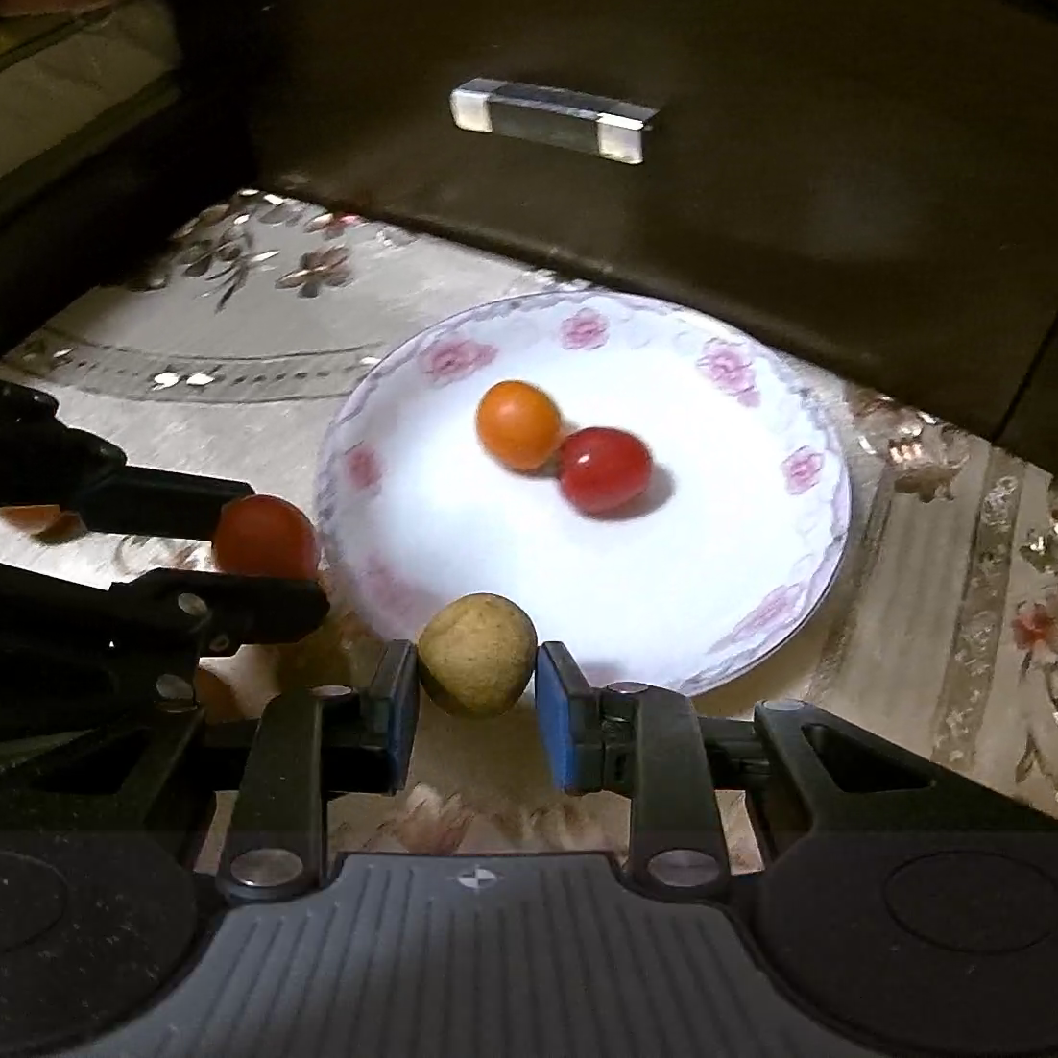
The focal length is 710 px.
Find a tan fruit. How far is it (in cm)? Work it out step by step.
Position in the image: (476, 653)
Endpoints: (433, 701), (524, 611)
Size in the image = sqrt((524 - 433)^2 + (701 - 611)^2) = 128 px
Actual size: about 2.7 cm
Distance = focal length * actual size / size in the image = 710 * 2.7 / 128 = 15.0 cm
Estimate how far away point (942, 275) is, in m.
0.225
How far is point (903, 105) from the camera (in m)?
0.190
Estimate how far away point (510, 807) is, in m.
0.193
